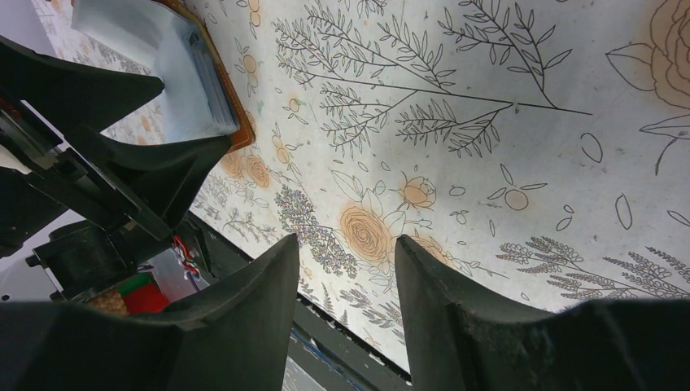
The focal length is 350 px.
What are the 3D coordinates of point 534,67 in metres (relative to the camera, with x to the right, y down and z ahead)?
(0.062, -0.044, 0.116)

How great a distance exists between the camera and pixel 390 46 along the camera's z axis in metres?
0.15

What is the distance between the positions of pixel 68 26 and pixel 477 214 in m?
0.54

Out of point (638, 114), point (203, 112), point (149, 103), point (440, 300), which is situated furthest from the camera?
point (149, 103)

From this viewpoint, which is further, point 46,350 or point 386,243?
point 386,243

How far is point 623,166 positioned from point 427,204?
0.08 metres

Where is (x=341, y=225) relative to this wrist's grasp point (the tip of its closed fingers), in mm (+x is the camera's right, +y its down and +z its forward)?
(-4, -2, 80)

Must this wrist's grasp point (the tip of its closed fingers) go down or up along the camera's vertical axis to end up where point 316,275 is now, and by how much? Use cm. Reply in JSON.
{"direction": "down", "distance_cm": 4.3}

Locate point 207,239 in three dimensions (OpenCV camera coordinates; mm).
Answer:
(-172, 48, 429)

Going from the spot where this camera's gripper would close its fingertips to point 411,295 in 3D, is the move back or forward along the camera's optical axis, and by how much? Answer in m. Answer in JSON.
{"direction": "back", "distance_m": 0.041}

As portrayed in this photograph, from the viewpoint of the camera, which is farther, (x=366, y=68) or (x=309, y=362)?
(x=309, y=362)

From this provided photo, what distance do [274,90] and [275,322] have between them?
0.15 metres

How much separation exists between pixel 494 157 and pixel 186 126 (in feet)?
0.75

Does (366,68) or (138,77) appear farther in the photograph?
(138,77)

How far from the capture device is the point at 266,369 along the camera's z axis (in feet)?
0.30

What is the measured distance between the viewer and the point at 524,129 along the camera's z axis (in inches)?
4.99

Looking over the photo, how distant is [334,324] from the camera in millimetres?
300

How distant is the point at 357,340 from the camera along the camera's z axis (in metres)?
0.28

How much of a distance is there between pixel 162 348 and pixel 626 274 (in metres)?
0.15

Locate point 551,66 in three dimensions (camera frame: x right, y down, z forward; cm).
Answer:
(6.6, -4.3, 11.3)

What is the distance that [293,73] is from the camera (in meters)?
0.20

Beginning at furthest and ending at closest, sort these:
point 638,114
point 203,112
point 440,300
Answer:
point 203,112
point 638,114
point 440,300

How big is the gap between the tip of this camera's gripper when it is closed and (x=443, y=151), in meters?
0.06

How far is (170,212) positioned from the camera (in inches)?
9.38

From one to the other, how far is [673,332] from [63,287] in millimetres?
509

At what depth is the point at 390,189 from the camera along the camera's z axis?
186 millimetres

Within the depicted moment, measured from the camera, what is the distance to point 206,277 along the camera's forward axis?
48.7 cm
